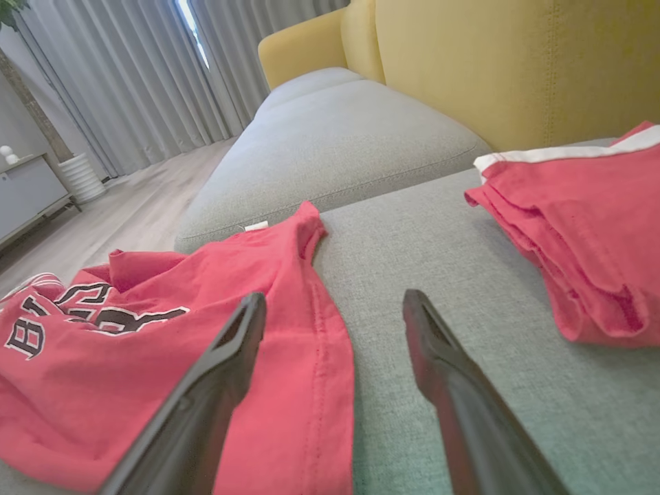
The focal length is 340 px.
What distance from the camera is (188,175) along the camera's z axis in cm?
259.8

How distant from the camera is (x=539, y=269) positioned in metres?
0.193

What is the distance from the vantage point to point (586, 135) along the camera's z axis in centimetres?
45.4

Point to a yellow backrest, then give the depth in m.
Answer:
[542,62], 0.438 m

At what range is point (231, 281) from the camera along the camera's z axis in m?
0.242

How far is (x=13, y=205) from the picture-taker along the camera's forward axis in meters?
2.133

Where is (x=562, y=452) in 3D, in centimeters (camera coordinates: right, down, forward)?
(8.4, 7.4, 11.4)

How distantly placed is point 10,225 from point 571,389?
9.406 ft

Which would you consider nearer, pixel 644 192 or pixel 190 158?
pixel 644 192

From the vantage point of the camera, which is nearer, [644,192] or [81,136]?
[644,192]

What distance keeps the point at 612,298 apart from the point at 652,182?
83 millimetres

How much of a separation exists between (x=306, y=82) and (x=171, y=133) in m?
2.196

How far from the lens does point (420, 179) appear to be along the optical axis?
51.4 centimetres

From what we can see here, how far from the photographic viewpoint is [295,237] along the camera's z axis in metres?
0.260

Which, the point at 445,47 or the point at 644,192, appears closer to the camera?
the point at 644,192

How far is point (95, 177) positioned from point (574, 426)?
11.928ft

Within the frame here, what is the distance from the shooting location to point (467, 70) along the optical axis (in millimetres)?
606

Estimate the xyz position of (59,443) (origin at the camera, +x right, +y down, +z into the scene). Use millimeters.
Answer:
(-144, 104, 166)
